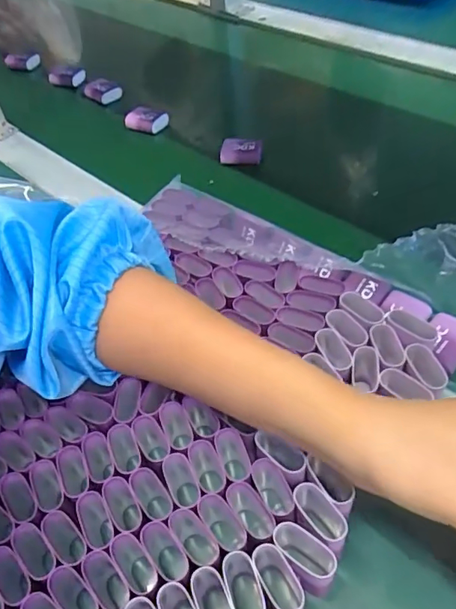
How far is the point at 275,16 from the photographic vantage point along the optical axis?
33.03 inches

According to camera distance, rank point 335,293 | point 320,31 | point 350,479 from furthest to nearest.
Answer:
point 320,31
point 335,293
point 350,479

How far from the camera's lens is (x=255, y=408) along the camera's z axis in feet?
0.850

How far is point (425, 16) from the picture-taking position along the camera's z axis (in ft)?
2.866

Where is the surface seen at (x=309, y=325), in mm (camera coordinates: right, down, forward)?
(55, 15, 337)

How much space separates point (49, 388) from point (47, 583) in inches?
4.08

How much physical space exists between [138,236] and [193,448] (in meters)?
0.135

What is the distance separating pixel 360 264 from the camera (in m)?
0.350

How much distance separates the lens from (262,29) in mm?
855

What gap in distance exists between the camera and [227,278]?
0.383 meters

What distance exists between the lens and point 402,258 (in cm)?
34.4

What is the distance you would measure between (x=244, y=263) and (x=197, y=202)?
0.295ft

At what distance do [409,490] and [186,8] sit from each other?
93.7 centimetres

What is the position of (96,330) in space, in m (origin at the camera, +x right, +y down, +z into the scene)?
(-0.077, 0.016, 0.289)

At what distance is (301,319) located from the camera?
1.121ft

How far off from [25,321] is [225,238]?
0.181m

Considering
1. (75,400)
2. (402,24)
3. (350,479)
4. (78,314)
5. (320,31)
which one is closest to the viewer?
(350,479)

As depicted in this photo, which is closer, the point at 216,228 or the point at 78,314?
the point at 78,314

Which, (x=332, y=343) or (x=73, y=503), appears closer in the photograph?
(x=73, y=503)

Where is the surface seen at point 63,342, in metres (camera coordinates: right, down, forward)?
(-0.095, 0.023, 0.285)

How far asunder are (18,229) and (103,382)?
107mm

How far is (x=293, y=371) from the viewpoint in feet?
0.826

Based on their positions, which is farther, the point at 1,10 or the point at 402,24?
the point at 402,24
